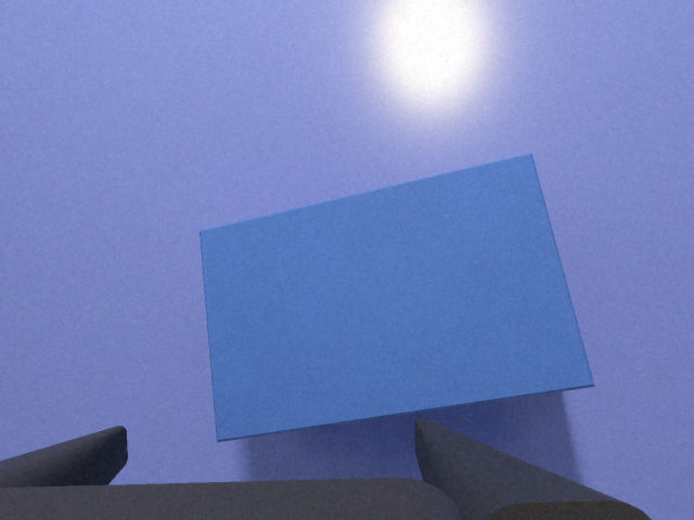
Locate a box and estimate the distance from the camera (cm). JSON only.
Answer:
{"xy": [389, 304], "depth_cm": 17.4}

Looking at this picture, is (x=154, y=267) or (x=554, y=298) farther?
(x=154, y=267)

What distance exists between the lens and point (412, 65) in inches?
10.43

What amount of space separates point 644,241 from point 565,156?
0.167ft

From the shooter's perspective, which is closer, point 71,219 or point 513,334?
point 513,334

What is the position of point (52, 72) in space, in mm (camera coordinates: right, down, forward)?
(-187, -119, 323)

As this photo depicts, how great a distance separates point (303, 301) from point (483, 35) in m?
0.17

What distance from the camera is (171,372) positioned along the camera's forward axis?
25.9cm

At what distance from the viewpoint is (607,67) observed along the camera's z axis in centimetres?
24.1

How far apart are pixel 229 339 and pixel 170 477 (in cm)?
10.7

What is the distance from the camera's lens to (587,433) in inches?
8.26

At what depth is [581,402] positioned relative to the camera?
0.698ft

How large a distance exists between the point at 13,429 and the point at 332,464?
0.582 ft

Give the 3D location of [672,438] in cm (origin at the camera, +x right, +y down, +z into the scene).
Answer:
(13.0, 7.1, 20.2)

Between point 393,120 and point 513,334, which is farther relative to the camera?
point 393,120

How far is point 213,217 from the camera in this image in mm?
273

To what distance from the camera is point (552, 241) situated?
0.546 ft

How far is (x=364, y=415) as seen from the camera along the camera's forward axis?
6.63 inches
